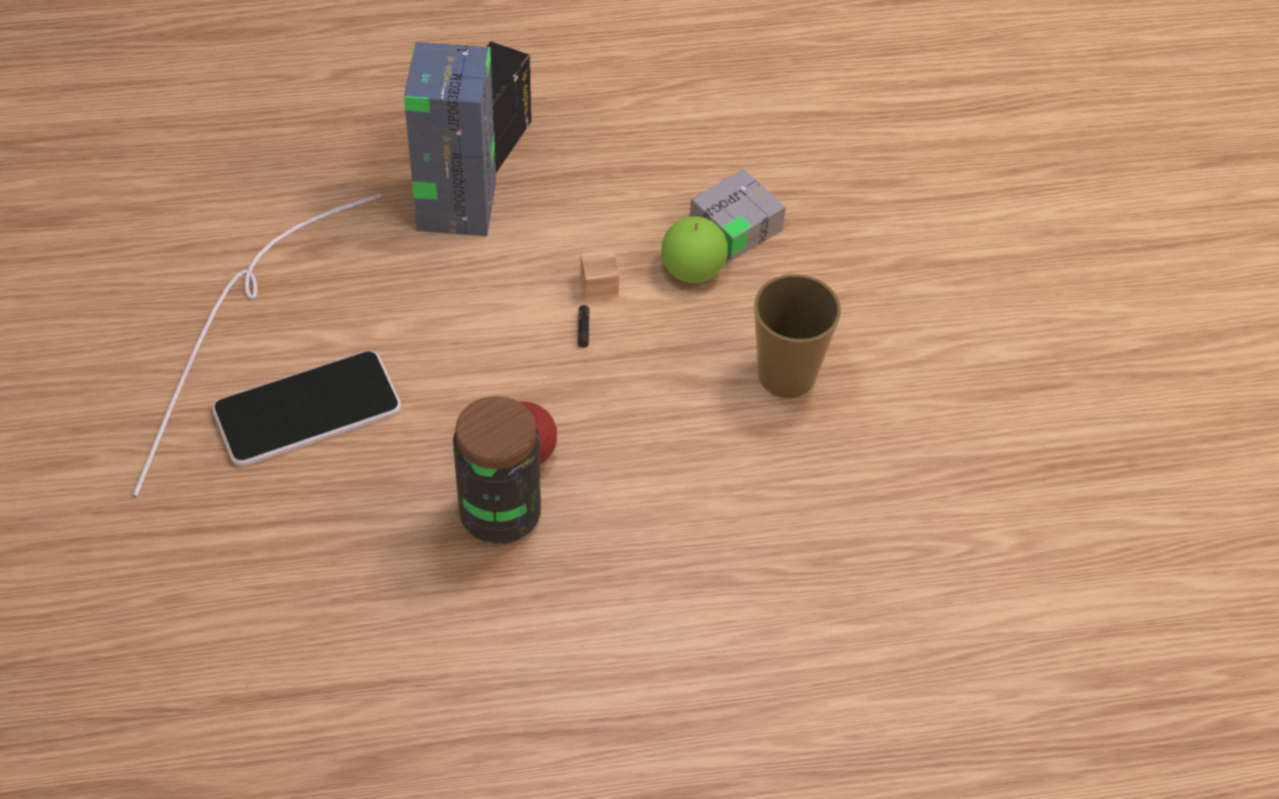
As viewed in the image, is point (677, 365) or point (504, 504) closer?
point (504, 504)

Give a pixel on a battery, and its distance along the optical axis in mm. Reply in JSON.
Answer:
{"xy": [584, 326], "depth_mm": 1774}

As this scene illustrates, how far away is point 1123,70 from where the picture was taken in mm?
2014

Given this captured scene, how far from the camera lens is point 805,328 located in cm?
174.3

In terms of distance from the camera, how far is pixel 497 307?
5.898 ft

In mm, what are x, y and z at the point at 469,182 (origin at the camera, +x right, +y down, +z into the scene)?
(-162, -207, 1787)

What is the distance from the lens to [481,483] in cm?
156.2

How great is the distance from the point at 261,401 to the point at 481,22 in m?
0.545

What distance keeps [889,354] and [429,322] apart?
439 millimetres

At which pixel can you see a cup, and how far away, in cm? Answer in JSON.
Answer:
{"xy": [796, 319], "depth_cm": 173.9}

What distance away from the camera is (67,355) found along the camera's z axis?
1.749m

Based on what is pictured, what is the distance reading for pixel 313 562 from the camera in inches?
64.00

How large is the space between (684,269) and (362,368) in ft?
1.045

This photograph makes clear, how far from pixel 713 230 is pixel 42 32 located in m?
0.772

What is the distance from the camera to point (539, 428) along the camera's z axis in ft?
5.421

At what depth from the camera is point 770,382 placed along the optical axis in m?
1.731

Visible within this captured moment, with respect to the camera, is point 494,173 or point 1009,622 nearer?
point 1009,622

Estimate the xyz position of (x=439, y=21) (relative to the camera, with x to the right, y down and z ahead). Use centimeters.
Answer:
(-21.7, -40.9, 202.7)

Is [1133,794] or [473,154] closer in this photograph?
[1133,794]
